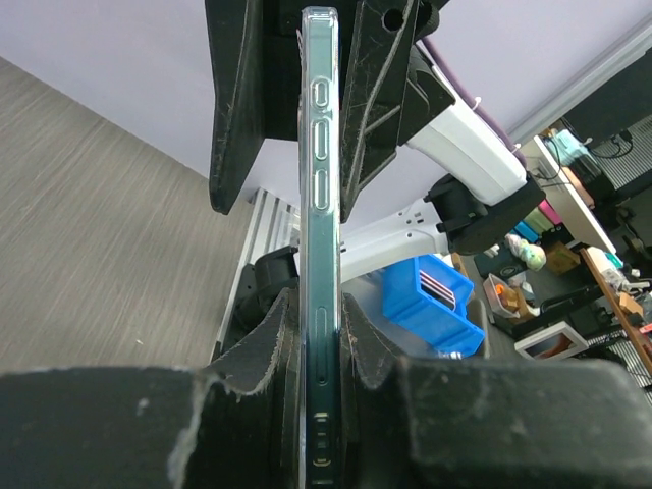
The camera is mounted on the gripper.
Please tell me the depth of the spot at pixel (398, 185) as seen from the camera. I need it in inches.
31.7
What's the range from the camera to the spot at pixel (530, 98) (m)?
0.670
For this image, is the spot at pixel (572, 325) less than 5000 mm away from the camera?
yes
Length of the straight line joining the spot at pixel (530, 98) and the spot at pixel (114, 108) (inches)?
28.0
